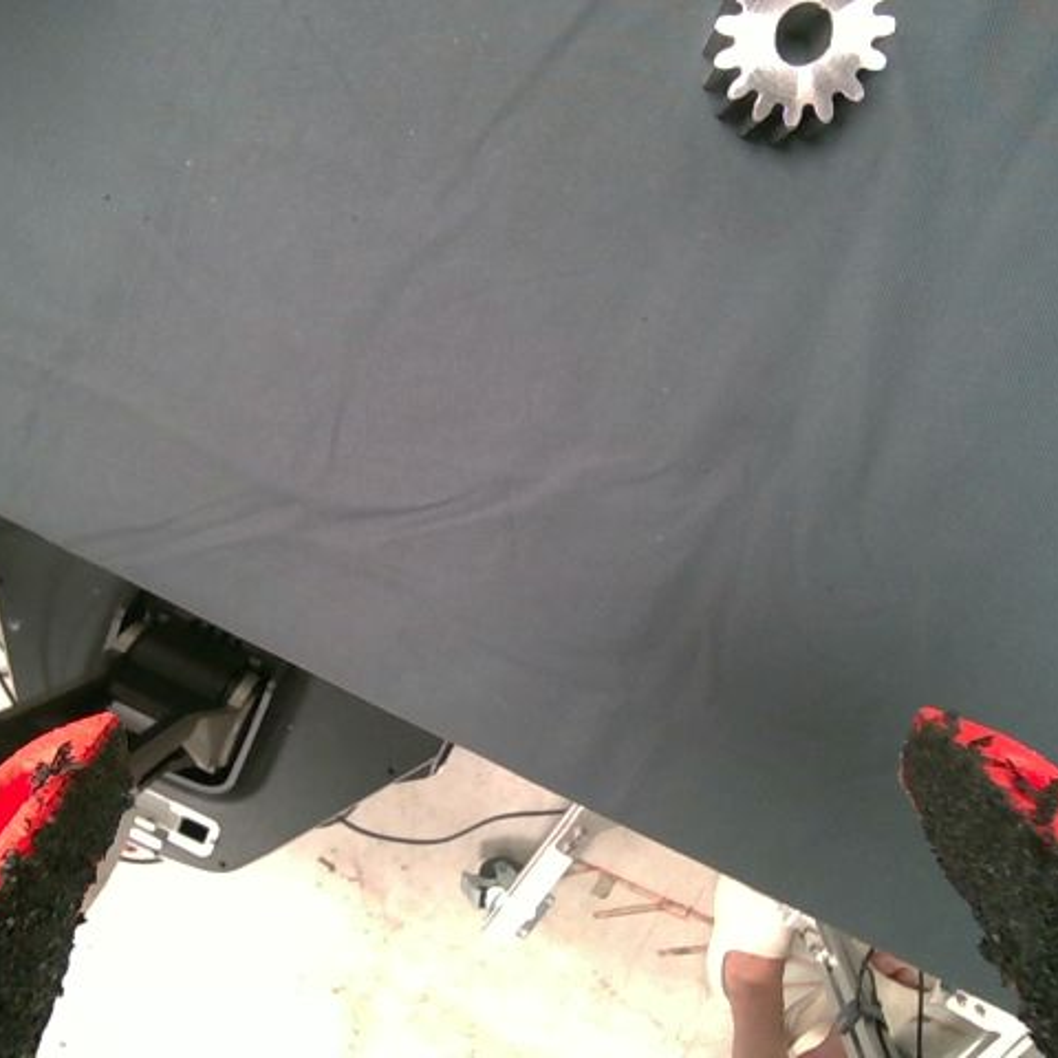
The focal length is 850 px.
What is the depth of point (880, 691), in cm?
32.6
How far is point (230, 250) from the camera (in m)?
0.316
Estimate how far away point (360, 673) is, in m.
0.351
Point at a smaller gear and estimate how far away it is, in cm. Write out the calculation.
Location: (785, 56)
Opposite edges: (713, 70), (876, 70)
Span in pixels = 876 - 713 = 163 px
True span ≈ 4.8 cm
Depth = focal length × true span / span in pixels = 850 × 4.8 / 163 = 25.0 cm
